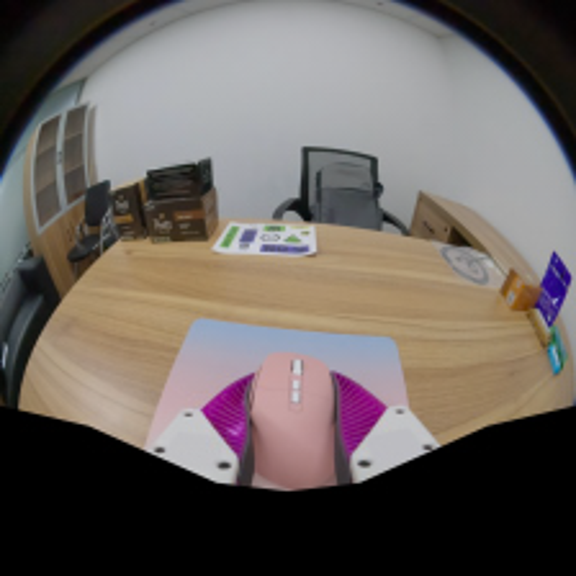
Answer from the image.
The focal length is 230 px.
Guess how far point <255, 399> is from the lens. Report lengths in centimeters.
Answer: Roughly 11.1 centimeters
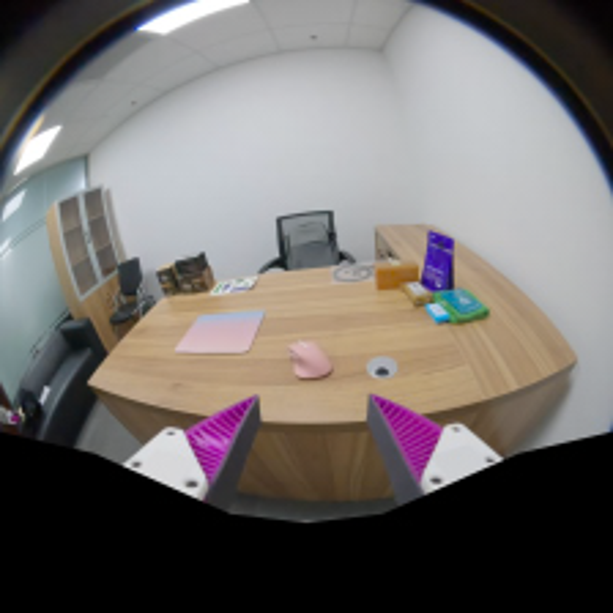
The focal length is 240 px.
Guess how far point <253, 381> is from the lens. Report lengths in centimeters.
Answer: Roughly 50.8 centimeters
